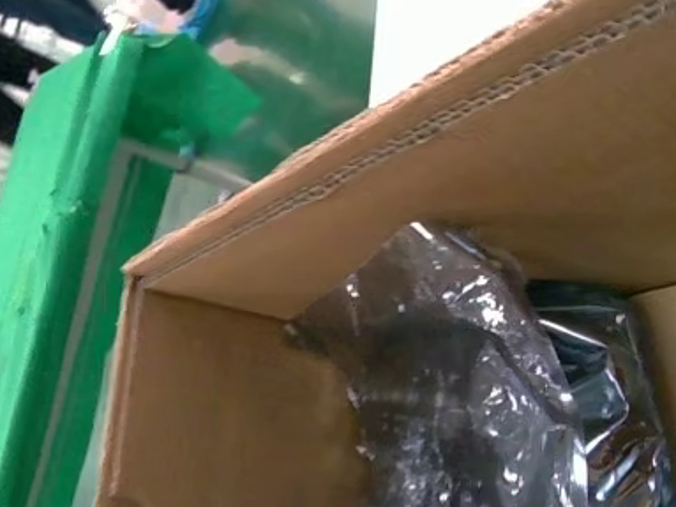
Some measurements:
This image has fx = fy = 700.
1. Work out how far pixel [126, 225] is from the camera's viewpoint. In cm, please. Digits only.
145.6
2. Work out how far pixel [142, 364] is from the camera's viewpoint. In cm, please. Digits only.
28.8
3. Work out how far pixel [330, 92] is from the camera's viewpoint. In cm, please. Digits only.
191.3
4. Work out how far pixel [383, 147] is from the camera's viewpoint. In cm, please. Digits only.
18.7
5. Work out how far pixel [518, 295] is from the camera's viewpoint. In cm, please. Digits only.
20.6
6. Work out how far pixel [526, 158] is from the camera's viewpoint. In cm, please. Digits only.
18.2
